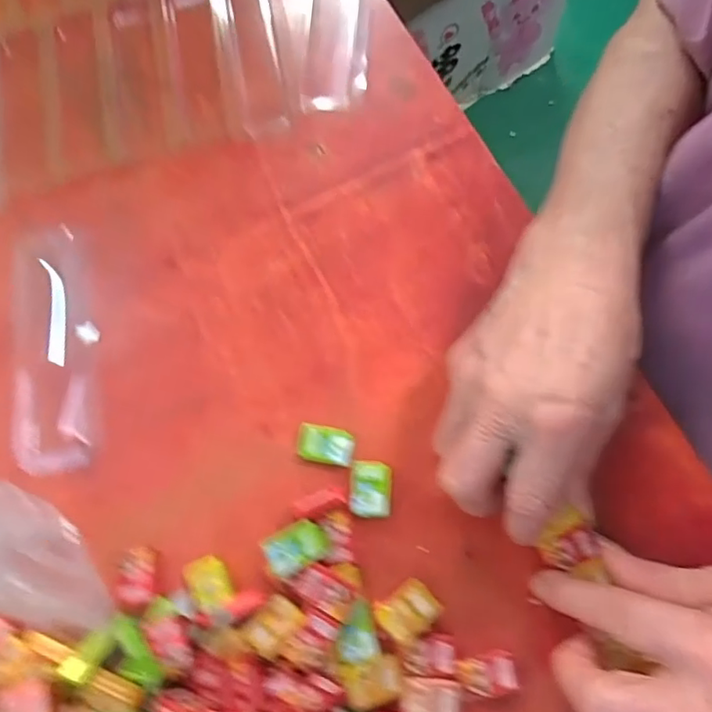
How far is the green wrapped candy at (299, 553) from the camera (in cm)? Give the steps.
Edge pixels: (267, 565), (325, 533)
Physical span ≈ 3.3 cm
Apparent span = √((325 - 267)² + (565 - 533)²) = 66 px
Focal length ≈ 580 px
Depth = focal length · physical span / apparent span = 580 · 3.3 / 66 = 29.0 cm
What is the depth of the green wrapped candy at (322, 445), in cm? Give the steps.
Edge pixels: (297, 440), (354, 450)
Physical span ≈ 3.0 cm
Apparent span = √((354 - 297)² + (450 - 440)²) = 58 px
Depth = focal length · physical span / apparent span = 580 · 3.0 / 58 = 30.0 cm
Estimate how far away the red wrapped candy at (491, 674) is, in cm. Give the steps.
Edge pixels: (458, 679), (515, 665)
Physical span ≈ 2.7 cm
Apparent span = √((515 - 458)² + (679 - 665)²) = 59 px
Depth = focal length · physical span / apparent span = 580 · 2.7 / 59 = 26.5 cm
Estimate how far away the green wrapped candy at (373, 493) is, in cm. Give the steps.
Edge pixels: (369, 461), (369, 518)
Physical span ≈ 2.9 cm
Apparent span = 518 - 461 = 57 px
Depth = focal length · physical span / apparent span = 580 · 2.9 / 57 = 29.5 cm
